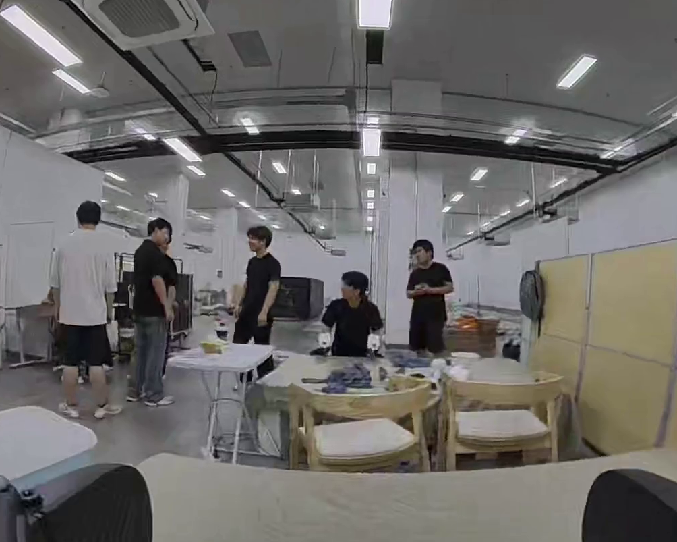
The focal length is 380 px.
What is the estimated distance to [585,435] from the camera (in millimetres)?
2122

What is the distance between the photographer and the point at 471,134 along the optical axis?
6.845 meters

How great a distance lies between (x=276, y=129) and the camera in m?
7.069

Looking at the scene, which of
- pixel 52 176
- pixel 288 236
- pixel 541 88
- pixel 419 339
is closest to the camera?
pixel 419 339

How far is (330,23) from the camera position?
17.378ft

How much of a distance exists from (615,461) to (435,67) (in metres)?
7.063

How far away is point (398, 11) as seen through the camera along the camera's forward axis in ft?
16.308

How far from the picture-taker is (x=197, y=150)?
6.435 meters

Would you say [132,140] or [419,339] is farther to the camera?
[132,140]

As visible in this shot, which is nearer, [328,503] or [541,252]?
[328,503]

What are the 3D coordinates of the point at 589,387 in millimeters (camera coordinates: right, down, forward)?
(1729, 810, 2196)

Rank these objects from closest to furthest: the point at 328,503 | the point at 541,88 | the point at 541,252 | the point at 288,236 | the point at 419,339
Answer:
the point at 328,503 < the point at 541,252 < the point at 419,339 < the point at 541,88 < the point at 288,236

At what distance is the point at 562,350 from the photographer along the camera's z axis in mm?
2681

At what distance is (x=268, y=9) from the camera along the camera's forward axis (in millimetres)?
4961

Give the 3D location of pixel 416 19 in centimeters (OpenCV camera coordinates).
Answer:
(113.9, -395.2, 509.9)

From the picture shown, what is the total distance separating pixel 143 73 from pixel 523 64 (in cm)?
616.5

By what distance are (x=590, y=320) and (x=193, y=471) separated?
2579 millimetres

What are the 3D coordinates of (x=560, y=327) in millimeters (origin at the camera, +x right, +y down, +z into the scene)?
(1803, 454, 2754)

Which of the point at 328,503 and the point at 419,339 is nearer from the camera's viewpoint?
the point at 328,503

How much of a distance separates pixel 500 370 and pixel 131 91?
8.294 m

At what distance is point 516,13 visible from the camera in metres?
4.499

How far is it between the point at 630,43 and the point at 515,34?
200.9 centimetres

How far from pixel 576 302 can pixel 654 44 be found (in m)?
5.356
